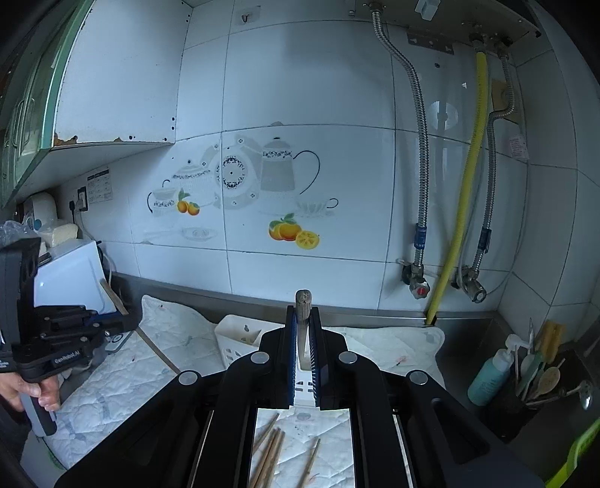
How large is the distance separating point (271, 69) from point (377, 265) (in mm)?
439

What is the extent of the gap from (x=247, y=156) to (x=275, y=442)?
0.507 metres

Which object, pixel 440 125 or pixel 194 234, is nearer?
pixel 440 125

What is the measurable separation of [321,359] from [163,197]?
0.542m

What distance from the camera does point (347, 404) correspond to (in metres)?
0.065

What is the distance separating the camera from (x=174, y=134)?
1.340 ft

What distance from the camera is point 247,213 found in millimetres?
445

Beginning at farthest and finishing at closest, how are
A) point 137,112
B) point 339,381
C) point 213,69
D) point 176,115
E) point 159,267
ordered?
point 159,267
point 176,115
point 213,69
point 137,112
point 339,381

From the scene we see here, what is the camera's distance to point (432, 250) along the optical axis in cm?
39.8

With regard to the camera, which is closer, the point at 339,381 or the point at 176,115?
the point at 339,381

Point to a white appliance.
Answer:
(71, 278)

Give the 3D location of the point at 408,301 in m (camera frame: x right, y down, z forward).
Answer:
(0.232, 0.099, 0.444)

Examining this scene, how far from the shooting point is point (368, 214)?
40.2 centimetres

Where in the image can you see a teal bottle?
(489,375)

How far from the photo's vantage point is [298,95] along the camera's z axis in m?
0.348

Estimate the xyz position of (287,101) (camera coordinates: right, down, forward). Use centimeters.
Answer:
(-2.1, -28.2, 35.5)

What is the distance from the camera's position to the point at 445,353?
0.435 m

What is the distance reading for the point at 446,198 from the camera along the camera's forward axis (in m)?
0.358

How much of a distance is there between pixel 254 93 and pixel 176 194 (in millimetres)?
277
